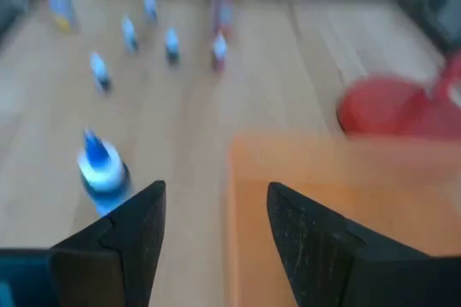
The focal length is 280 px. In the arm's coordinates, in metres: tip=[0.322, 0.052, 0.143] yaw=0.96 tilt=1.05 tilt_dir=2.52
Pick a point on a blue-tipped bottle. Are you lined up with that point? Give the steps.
Blue-tipped bottle: pixel (103, 170)
Spot straight below the gripper: (200, 295)
Error right in the picture ≈ -0.069 m
Error up in the picture ≈ 0.054 m
Picture right, in the arm's axes = (cos(yaw), sin(yaw)) = (cos(0.96), sin(0.96)) = (0.574, 0.819)
Picture up, in the arm's axes = (-sin(yaw), cos(yaw)) = (-0.819, 0.574)
Move = error right * picture right + error up * picture up = -0.069 * (0.574, 0.819) + 0.054 * (-0.819, 0.574) = (-0.084, -0.026) m
Target = tip + move = (0.322, 0.052) + (-0.084, -0.026) = (0.238, 0.026) m
Length of the move = sqrt((-0.084)^2 + (-0.026)^2) = 0.088 m
Lined up (within 0.02 m)? 0.088 >= 0.02, so no
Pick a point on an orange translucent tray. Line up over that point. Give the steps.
Orange translucent tray: pixel (388, 182)
Spot straight below the gripper: (200, 295)
Error right in the picture ≈ 0.204 m
Error up in the picture ≈ 0.112 m
Picture right, in the arm's axes = (cos(yaw), sin(yaw)) = (cos(0.96), sin(0.96)) = (0.574, 0.819)
Picture up, in the arm's axes = (-sin(yaw), cos(yaw)) = (-0.819, 0.574)
Move = error right * picture right + error up * picture up = 0.204 * (0.574, 0.819) + 0.112 * (-0.819, 0.574) = (0.025, 0.231) m
Target = tip + move = (0.322, 0.052) + (0.025, 0.231) = (0.347, 0.283) m
Length of the move = sqrt(0.025^2 + 0.231^2) = 0.232 m
Lined up to begin with (within 0.02 m)? 0.232 >= 0.02, so no
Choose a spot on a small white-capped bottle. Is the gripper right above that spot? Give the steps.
Small white-capped bottle: pixel (128, 29)
Spot straight below the gripper: (200, 295)
Error right in the picture ≈ -0.103 m
Error up in the picture ≈ 0.341 m
Picture right, in the arm's axes = (cos(yaw), sin(yaw)) = (cos(0.96), sin(0.96)) = (0.574, 0.819)
Picture up, in the arm's axes = (-sin(yaw), cos(yaw)) = (-0.819, 0.574)
Move = error right * picture right + error up * picture up = -0.103 * (0.574, 0.819) + 0.341 * (-0.819, 0.574) = (-0.338, 0.111) m
Target = tip + move = (0.322, 0.052) + (-0.338, 0.111) = (-0.016, 0.163) m
Length of the move = sqrt((-0.338)^2 + 0.111^2) = 0.356 m
Lined up (within 0.02 m)? 0.356 >= 0.02, so no
